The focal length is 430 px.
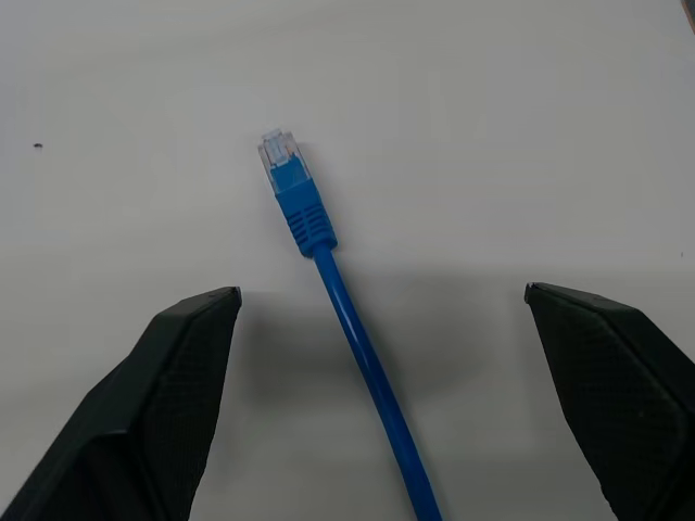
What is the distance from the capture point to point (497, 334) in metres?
0.107

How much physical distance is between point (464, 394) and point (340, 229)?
52mm

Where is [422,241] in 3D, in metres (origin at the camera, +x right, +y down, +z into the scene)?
(0.022, -0.006, 0.114)

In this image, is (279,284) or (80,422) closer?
(80,422)

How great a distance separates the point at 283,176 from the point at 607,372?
0.082m

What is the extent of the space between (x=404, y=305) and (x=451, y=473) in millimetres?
41

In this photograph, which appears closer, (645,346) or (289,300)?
(645,346)

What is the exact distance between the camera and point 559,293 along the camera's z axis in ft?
0.287

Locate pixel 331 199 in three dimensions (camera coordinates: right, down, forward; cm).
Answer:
(-0.3, -1.7, 11.9)

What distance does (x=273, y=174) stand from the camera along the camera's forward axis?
110mm

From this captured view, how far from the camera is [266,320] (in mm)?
109

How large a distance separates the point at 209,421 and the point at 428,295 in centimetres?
6.0

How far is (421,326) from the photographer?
0.109 metres

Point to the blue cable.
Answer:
(327,262)

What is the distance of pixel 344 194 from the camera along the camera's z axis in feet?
0.389

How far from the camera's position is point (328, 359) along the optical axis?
0.107 meters

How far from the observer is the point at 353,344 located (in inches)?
3.92

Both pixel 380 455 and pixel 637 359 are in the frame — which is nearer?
pixel 637 359
